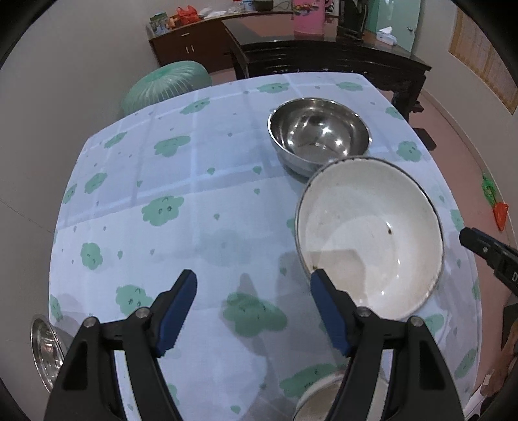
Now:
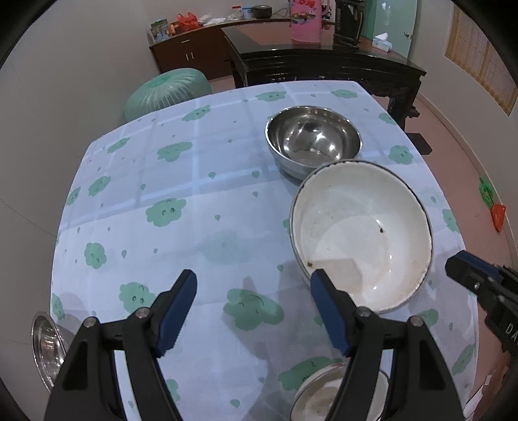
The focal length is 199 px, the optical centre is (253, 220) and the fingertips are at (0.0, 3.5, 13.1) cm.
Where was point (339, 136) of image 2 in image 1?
[346, 130]
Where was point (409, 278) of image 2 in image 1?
[417, 284]
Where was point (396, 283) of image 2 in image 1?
[404, 289]
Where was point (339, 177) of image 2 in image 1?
[347, 174]
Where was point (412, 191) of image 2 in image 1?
[423, 191]
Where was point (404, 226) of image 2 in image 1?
[414, 228]
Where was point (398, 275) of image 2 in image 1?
[406, 280]
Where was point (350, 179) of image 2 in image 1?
[359, 177]
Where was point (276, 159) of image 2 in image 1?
[279, 154]
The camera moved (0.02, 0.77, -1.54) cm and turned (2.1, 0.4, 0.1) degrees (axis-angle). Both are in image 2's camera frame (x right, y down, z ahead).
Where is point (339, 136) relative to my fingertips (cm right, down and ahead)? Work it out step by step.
Same point in image 1: (346, 130)
Lens distortion: too large to triangulate
Depth by eye ≈ 24.2 cm
Right of the camera ≈ 12.0 cm
Down from the camera ≈ -11.8 cm
Offset = (right, down, depth) - fingertips = (12.0, -11.8, 24.2) - (0.0, 3.5, 13.1) = (12.0, -15.3, 11.1) cm
Between the fingers? no
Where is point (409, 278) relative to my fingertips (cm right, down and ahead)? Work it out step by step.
Same point in image 1: (417, 284)
Lens distortion: too large to triangulate
Depth by eye ≈ 15.7 cm
Right of the camera ≈ 16.6 cm
Down from the camera ≈ 6.2 cm
Offset = (right, down, depth) - fingertips = (16.6, 6.2, 15.7) - (0.0, 3.5, 13.1) = (16.6, 2.7, 2.6) cm
Between the fingers? no
